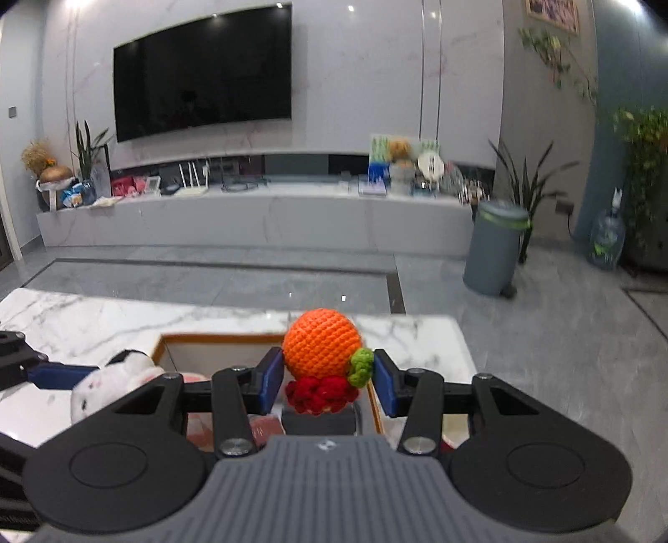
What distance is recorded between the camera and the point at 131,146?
1.658 m

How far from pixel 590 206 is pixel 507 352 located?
1556 mm

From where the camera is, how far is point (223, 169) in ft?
5.665

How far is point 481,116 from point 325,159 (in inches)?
37.18

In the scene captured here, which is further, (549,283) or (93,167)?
(93,167)

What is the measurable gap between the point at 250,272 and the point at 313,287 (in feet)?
1.097

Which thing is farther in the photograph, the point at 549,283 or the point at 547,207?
the point at 547,207

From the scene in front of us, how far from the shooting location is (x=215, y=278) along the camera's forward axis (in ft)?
4.665

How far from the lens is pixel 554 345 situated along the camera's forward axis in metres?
1.011

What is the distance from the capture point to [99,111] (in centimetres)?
150.0

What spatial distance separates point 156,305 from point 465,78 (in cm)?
178.7

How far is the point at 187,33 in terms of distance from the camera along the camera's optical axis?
1.193 metres

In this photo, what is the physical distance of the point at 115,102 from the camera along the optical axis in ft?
4.567

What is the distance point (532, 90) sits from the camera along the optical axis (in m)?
1.307

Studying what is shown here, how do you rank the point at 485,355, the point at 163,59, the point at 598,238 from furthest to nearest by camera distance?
1. the point at 598,238
2. the point at 163,59
3. the point at 485,355

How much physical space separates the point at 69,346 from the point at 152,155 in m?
1.740

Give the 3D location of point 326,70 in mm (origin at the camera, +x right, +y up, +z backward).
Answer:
(-23, 1134, -1395)

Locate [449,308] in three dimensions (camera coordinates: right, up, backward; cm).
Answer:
(49.6, -10.4, -123.8)

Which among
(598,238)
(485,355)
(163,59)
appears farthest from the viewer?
(598,238)

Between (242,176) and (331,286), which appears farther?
(242,176)

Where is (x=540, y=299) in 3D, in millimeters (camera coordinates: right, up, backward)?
(1032, -79, -1288)

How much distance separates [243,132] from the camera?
1604 mm

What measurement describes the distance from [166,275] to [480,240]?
1502 mm
